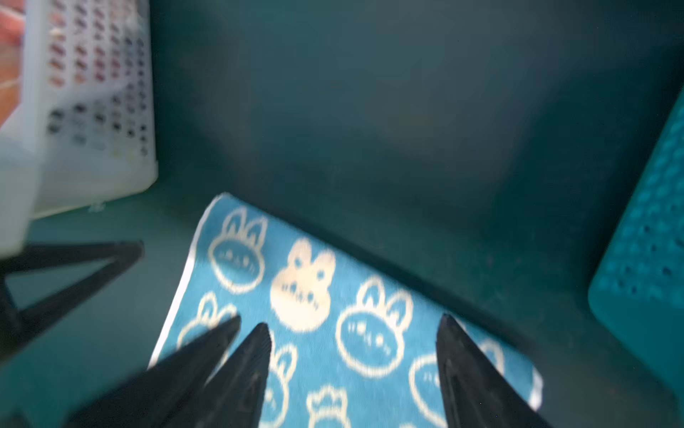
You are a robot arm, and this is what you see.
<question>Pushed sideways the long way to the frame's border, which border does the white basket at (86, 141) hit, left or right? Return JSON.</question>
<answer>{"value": "right"}</answer>
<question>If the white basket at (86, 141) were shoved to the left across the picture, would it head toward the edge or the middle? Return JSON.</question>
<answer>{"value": "the edge"}</answer>
